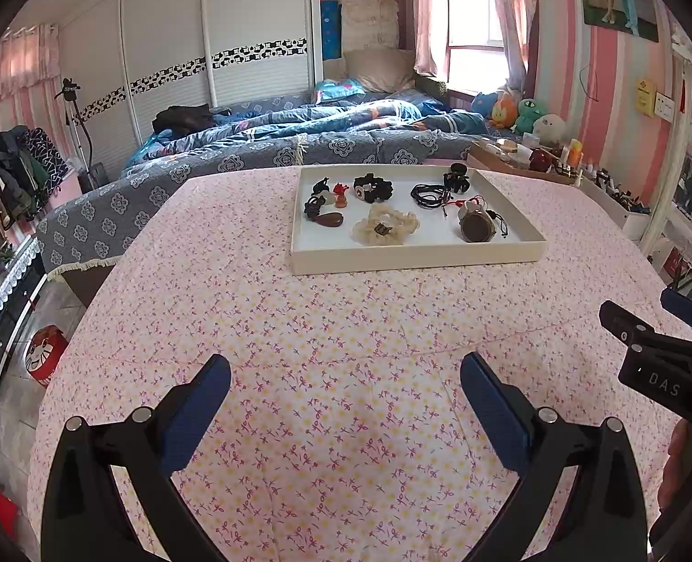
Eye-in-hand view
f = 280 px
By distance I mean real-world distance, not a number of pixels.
The straight-line distance between point (447, 153) and point (149, 375) is 95.9 centimeters.
The vector from point (444, 142) to point (510, 449) has a length of 94.8 centimeters.
Taking depth into account, point (166, 82) and point (203, 183) are 259.1 centimeters apart.
